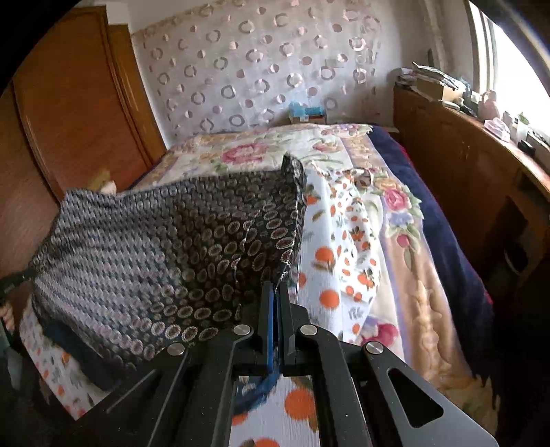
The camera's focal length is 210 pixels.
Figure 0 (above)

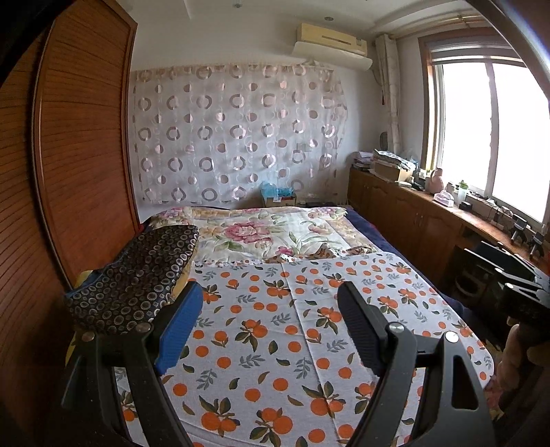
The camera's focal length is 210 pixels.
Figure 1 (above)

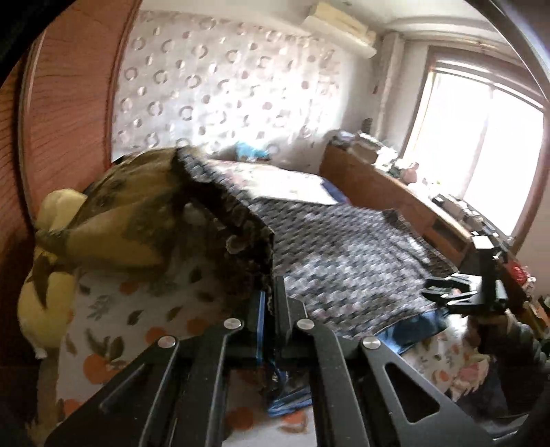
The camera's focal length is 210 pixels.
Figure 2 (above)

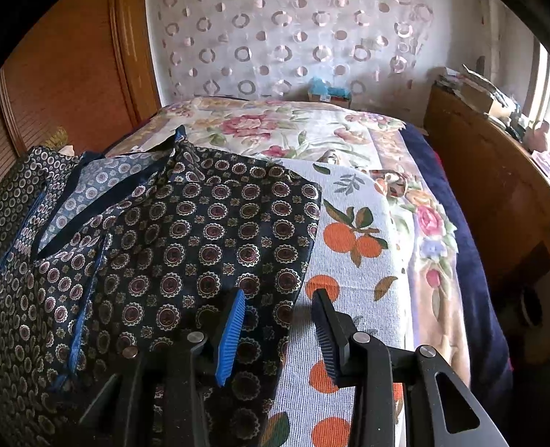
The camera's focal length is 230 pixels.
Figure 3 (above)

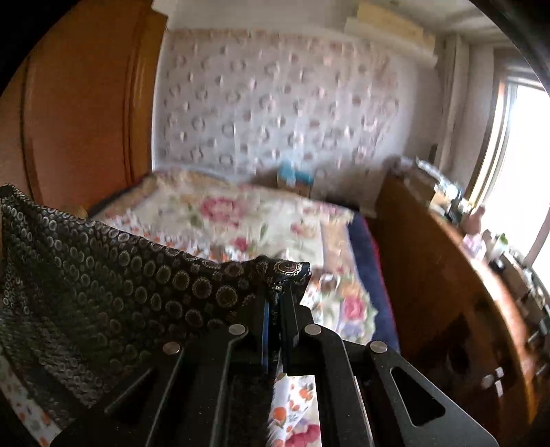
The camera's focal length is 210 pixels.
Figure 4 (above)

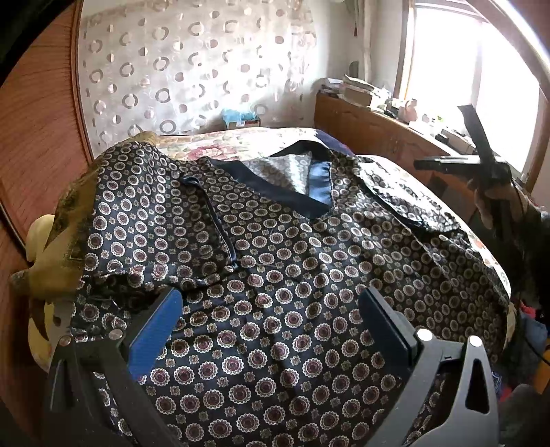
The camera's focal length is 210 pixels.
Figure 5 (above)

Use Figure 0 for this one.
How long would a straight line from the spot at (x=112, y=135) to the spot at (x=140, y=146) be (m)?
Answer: 0.25 m
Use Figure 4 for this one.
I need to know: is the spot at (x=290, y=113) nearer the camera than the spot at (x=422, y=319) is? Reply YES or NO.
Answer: NO
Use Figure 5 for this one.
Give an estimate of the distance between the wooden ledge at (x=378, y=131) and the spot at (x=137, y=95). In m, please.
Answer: 2.00 m
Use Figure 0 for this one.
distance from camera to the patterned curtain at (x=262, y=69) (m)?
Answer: 1.44 m
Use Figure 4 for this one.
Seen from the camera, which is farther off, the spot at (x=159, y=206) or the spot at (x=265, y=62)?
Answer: The spot at (x=265, y=62)
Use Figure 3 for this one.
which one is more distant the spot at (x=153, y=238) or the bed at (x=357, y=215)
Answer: The bed at (x=357, y=215)
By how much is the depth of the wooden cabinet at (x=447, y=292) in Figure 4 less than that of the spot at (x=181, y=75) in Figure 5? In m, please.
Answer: 0.47 m
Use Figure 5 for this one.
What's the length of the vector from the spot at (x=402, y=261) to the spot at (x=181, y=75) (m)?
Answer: 1.96 m
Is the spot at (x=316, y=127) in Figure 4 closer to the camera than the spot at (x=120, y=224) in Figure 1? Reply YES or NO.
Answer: NO
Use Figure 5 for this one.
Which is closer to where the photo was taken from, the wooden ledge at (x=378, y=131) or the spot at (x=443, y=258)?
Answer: The spot at (x=443, y=258)
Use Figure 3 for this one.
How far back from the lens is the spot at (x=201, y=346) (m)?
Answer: 0.07 m
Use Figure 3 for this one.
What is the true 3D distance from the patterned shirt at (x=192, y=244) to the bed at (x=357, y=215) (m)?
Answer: 0.13 m
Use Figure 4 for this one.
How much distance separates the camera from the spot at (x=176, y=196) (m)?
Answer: 1.10 m
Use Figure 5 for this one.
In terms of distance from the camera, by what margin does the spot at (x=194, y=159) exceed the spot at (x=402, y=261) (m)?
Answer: 0.74 m
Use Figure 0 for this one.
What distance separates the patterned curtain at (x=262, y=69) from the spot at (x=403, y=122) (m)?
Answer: 1.30 m
